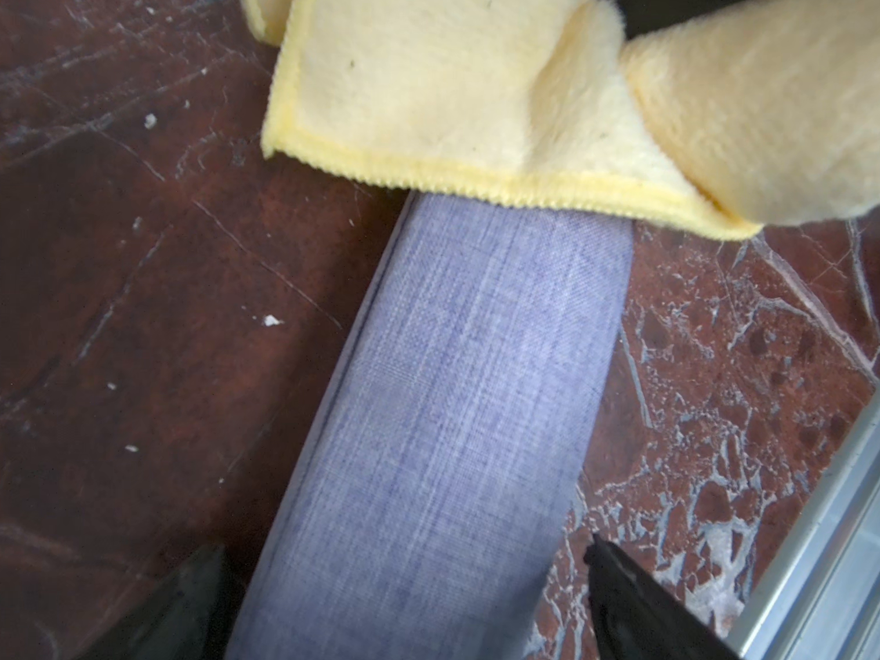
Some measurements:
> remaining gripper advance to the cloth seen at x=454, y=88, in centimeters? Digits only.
4.6
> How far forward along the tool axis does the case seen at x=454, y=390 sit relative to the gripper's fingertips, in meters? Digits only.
0.008
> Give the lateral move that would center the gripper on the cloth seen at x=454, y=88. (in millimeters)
right: 11
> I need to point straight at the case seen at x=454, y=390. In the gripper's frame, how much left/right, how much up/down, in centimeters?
right: 1.0, up: 4.2
